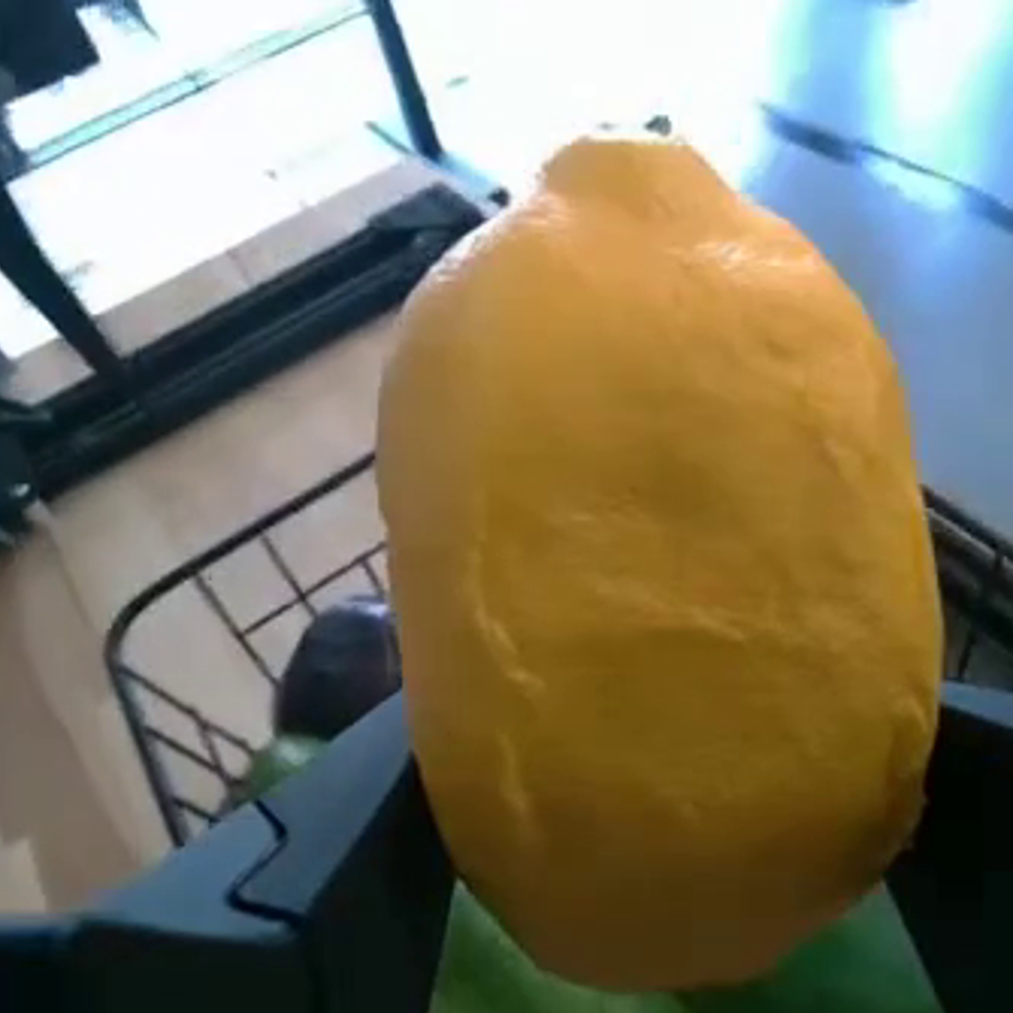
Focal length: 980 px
What is the length of the orange-yellow lemon at its widest or tallest, whichever is longer?
Options: 1.0 cm | 2.0 cm | 7.5 cm | 3.8 cm
=> 7.5 cm
Set the gripper width for the orange-yellow lemon: how wide is it?
Options: 4.5 cm | 8.3 cm
=> 4.5 cm
